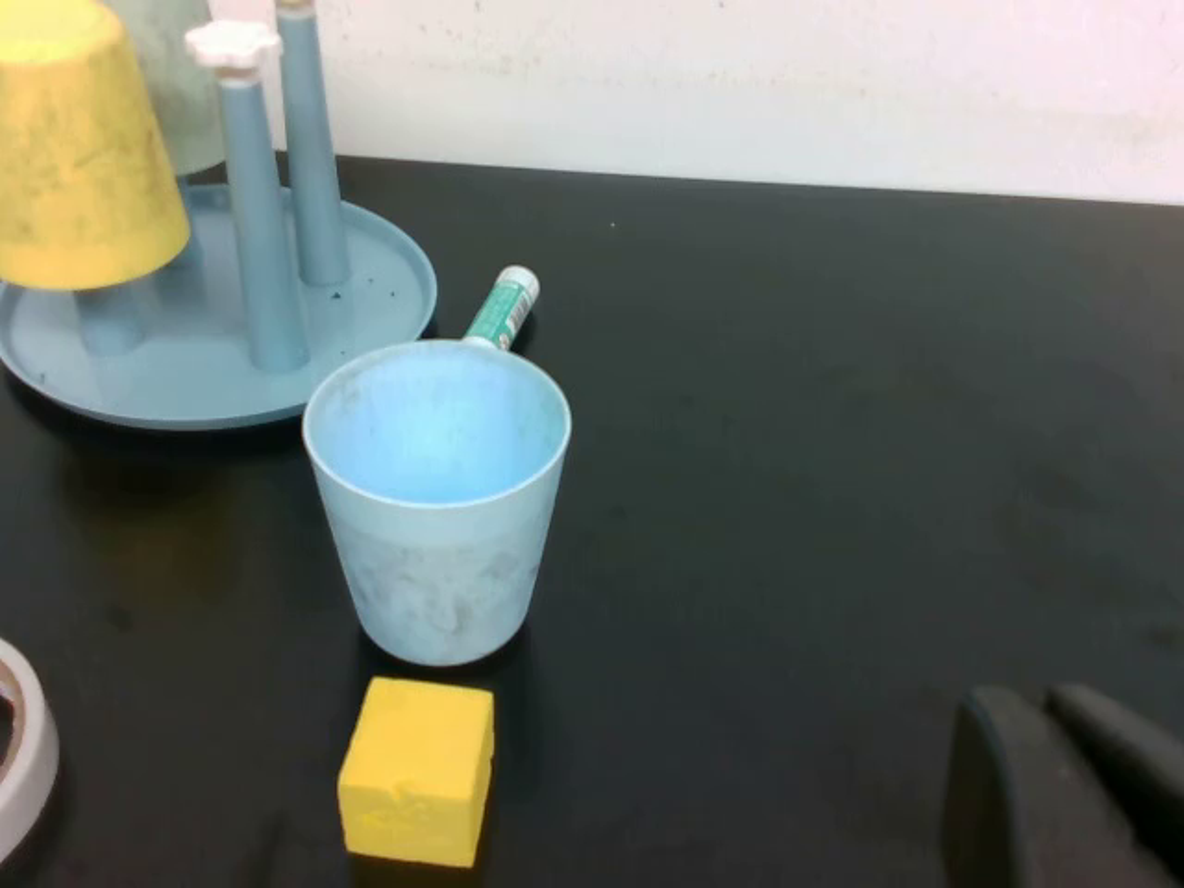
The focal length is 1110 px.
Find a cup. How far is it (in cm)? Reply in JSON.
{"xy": [437, 439], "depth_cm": 36.6}
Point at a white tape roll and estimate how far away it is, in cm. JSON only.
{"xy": [30, 759], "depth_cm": 29.7}
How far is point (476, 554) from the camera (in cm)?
31.2
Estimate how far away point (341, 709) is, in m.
0.336
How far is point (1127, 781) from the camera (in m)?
0.092
